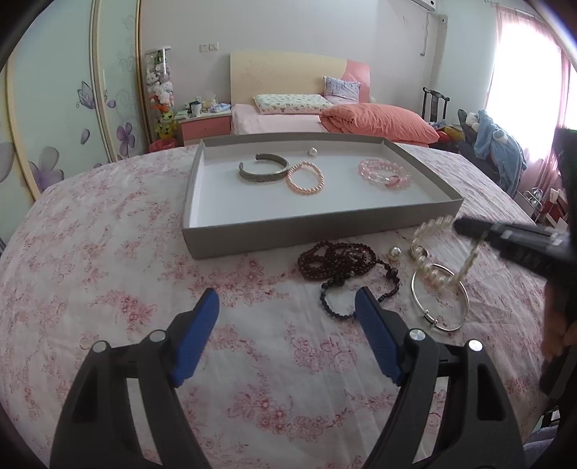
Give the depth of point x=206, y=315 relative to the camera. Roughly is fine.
10 centimetres
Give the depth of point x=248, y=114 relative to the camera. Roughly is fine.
155 centimetres
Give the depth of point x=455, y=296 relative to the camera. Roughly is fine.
16 centimetres
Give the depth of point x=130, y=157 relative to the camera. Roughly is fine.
136 centimetres
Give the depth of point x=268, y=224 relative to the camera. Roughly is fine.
17 centimetres
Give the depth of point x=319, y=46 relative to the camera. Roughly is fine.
161 centimetres
